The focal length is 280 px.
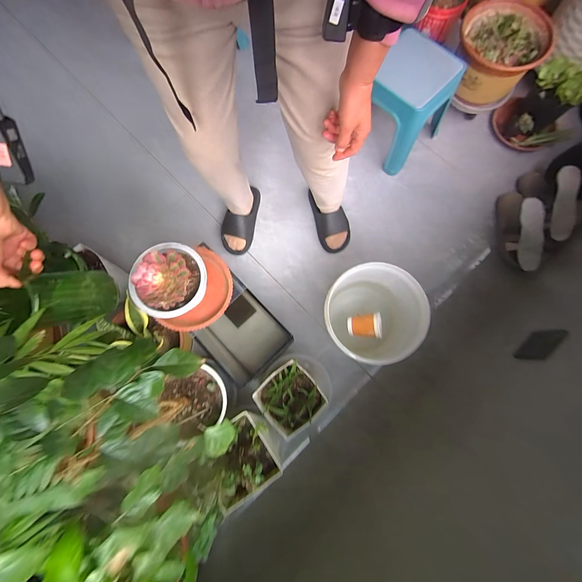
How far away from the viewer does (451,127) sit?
3.690 ft

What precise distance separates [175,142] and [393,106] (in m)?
0.845

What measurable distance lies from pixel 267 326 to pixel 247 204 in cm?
43.2

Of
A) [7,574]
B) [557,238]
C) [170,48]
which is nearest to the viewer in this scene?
[7,574]

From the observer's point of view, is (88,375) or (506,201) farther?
(506,201)

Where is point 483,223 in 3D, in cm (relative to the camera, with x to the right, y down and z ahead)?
(71.8, -25.4, 105.3)

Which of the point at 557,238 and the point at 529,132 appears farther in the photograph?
the point at 529,132

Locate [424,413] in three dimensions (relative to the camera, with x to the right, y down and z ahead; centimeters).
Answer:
(41.4, 37.9, 87.2)

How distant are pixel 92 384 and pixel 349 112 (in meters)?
0.548

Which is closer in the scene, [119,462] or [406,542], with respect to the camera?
[119,462]

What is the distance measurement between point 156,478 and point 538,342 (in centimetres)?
81.0

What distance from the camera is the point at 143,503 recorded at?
0.306 metres

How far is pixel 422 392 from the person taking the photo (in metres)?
0.889

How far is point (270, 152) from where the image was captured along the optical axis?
44.73 inches

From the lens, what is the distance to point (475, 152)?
1.152 meters

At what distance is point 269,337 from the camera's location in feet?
3.106

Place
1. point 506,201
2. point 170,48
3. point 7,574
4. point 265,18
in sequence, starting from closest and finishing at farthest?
point 7,574 → point 265,18 → point 170,48 → point 506,201

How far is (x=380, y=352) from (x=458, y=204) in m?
0.666

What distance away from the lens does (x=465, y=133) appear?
1142 mm

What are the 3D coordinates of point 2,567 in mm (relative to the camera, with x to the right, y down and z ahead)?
(-253, 243, 248)

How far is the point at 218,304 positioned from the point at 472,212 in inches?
38.72

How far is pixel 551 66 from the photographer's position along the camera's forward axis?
1005 millimetres

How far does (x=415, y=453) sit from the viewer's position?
849mm
